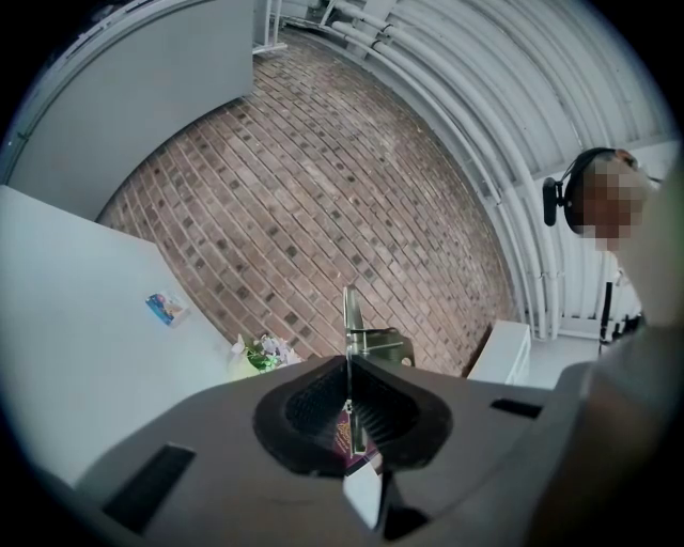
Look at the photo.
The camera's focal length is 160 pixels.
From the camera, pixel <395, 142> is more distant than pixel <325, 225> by 5.3 in.
